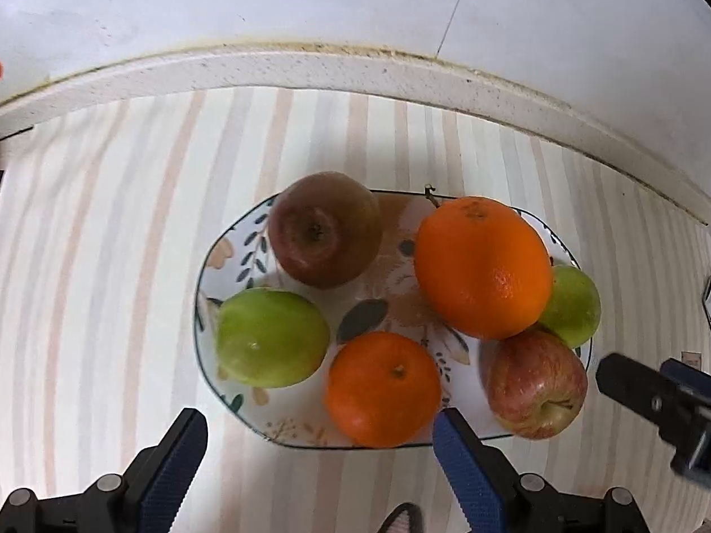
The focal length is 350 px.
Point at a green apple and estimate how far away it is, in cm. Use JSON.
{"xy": [273, 338], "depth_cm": 16.3}
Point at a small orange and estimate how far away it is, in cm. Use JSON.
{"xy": [383, 391], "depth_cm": 16.0}
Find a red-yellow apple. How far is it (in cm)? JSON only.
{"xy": [536, 381], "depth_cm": 15.2}
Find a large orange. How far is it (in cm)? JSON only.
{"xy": [483, 264], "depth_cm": 15.4}
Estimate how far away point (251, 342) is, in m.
0.161
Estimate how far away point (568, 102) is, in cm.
21.3
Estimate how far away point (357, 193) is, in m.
0.169
